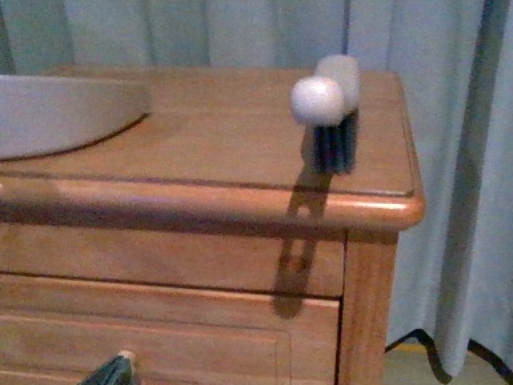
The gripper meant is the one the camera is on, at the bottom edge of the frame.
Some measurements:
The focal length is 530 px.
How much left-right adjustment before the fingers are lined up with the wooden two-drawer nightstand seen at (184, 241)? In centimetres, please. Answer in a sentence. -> Lining my fingers up with the wooden two-drawer nightstand seen at (184, 241) takes a sideways move of 9.6 cm left.
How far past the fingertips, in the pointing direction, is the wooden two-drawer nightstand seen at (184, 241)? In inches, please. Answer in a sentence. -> The gripper's remaining advance to be level with the wooden two-drawer nightstand seen at (184, 241) is 10.8 in.
